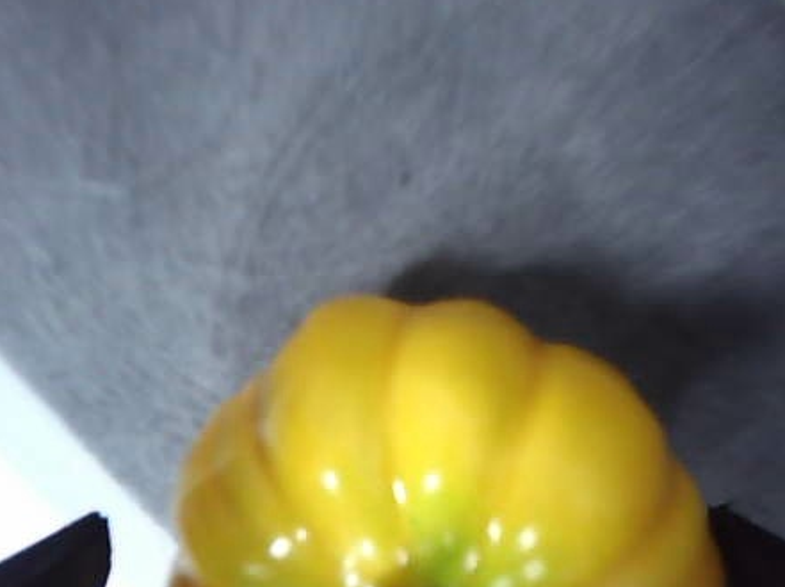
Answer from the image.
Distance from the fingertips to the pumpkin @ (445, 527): 0.03 m.
